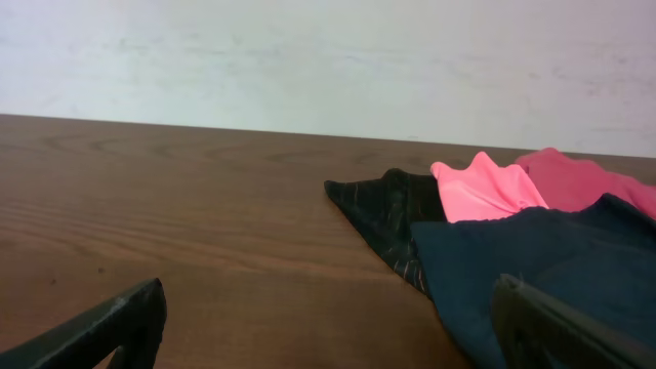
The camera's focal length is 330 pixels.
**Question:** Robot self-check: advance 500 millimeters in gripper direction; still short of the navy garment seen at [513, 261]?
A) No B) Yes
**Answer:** A) No

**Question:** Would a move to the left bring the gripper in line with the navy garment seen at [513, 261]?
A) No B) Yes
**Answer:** A) No

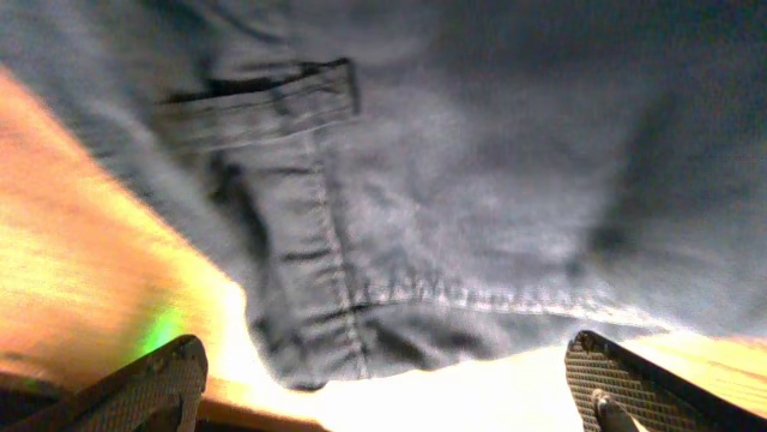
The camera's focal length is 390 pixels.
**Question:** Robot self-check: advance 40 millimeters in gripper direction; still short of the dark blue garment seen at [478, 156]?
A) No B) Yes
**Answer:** A) No

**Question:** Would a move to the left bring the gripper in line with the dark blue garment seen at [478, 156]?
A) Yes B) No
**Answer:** B) No

